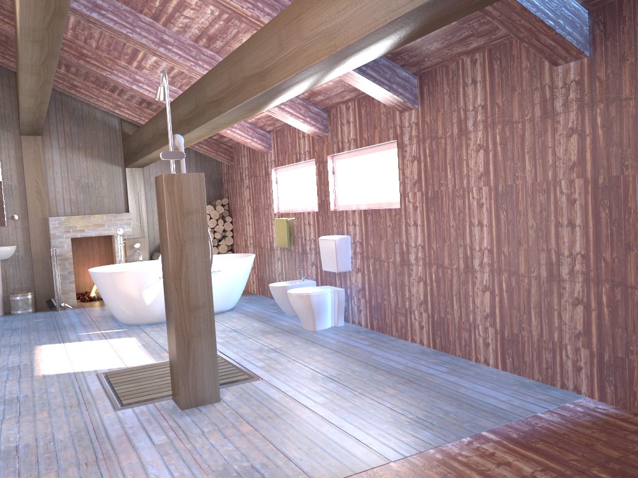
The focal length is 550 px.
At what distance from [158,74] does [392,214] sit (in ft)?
11.0

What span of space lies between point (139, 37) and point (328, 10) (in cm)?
275

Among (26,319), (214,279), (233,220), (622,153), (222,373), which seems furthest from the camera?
(233,220)

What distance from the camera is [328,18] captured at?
110 inches

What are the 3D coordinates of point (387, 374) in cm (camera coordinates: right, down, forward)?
(49, 96, 393)

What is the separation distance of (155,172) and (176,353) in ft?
19.0

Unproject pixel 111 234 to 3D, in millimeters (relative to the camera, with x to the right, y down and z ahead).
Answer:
(-3083, -69, 8197)

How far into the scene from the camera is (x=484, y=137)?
3.82m

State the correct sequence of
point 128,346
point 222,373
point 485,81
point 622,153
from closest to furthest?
point 622,153 < point 485,81 < point 222,373 < point 128,346

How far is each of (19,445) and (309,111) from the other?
3.91m

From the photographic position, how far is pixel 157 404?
3588 millimetres

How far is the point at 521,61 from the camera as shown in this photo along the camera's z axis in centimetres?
349

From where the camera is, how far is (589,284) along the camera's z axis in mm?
3192

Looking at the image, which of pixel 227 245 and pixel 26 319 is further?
pixel 227 245

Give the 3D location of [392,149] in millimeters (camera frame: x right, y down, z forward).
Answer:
(653, -797, 4889)

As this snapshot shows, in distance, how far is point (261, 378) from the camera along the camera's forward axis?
4.02 m

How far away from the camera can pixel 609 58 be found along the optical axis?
2.97m

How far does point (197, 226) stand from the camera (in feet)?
11.4

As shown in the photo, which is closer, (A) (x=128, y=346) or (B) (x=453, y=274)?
(B) (x=453, y=274)

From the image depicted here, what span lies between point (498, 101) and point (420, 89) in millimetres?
850

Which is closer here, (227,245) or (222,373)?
(222,373)

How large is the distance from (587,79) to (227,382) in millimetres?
3015

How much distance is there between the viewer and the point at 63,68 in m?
7.27
